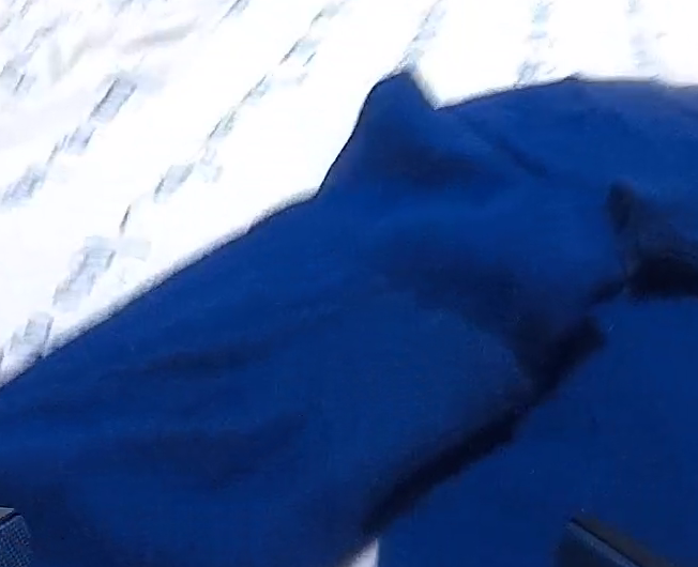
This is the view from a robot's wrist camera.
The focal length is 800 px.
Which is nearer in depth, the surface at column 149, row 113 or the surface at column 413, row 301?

the surface at column 413, row 301

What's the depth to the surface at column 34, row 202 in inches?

9.4 inches

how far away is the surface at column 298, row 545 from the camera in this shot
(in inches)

5.6 inches

